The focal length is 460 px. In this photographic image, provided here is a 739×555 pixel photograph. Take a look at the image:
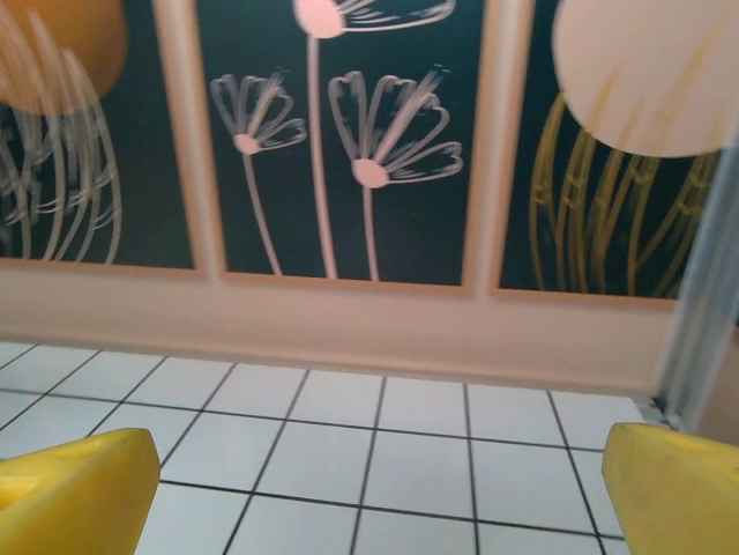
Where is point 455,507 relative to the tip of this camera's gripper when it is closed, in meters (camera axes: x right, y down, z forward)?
(0.074, 0.163, 0.307)

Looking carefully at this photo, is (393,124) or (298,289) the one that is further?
(298,289)

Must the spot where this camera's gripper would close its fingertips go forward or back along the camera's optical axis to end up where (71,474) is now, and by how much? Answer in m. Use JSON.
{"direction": "back", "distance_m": 0.022}

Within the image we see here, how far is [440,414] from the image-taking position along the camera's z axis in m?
0.512

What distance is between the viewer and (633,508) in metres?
0.083

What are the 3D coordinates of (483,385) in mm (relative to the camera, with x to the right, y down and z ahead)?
(140, 127, 561)

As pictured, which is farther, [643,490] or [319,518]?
[319,518]

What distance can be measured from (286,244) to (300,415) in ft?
0.687

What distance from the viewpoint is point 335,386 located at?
0.558 m

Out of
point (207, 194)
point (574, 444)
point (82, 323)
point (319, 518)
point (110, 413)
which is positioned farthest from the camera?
point (82, 323)

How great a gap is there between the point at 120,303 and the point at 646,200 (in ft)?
2.258

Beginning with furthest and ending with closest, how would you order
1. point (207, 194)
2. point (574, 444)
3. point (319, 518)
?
point (207, 194) → point (574, 444) → point (319, 518)

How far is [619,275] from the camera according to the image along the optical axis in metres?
0.531

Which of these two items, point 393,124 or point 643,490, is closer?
point 643,490

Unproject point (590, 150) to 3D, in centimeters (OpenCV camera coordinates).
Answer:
(23.6, -14.0, 48.3)

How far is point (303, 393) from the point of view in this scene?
54.6cm

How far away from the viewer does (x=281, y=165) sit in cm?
53.9

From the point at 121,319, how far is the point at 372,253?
1.275ft

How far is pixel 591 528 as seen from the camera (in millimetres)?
380

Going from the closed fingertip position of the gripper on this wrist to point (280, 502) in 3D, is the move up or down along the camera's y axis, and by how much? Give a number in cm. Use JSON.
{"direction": "down", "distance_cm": 16.2}

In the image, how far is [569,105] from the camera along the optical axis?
0.469m

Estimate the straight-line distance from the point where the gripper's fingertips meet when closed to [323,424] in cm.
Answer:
42.5

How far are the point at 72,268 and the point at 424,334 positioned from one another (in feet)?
1.648

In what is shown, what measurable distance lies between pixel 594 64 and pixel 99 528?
530 millimetres

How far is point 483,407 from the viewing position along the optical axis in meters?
0.524

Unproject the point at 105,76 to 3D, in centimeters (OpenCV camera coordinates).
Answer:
(-30.8, -24.0, 52.8)

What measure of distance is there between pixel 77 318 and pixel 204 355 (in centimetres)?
21.6
